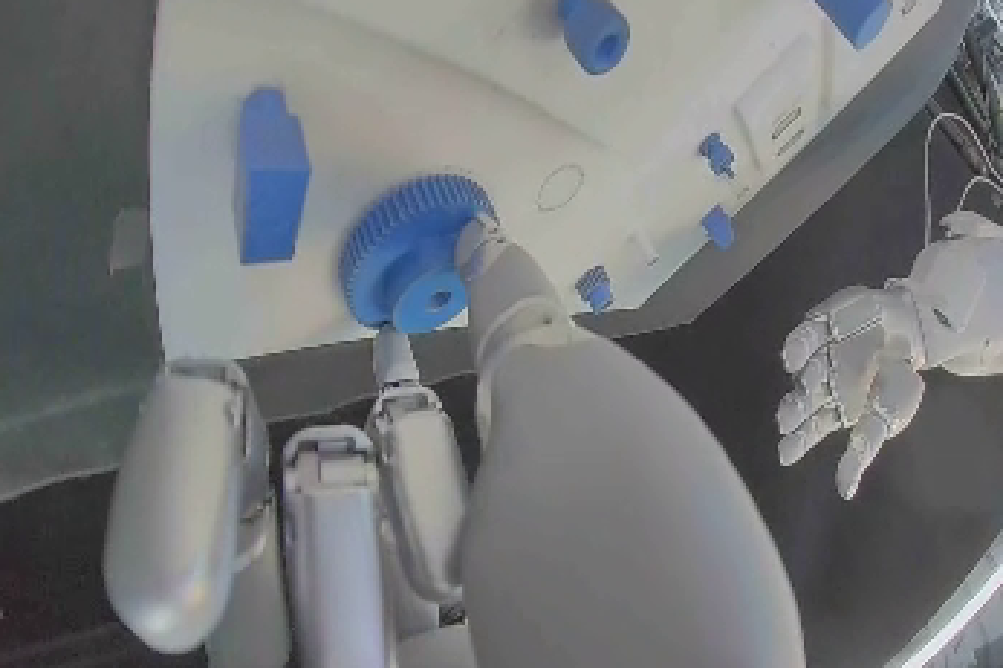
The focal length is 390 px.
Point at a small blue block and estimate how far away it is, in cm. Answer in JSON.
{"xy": [273, 160], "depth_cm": 6.0}
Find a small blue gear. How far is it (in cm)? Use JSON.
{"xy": [400, 258], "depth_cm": 12.1}
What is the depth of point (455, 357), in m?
0.27
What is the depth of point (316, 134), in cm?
8.4
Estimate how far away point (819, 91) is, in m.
0.17
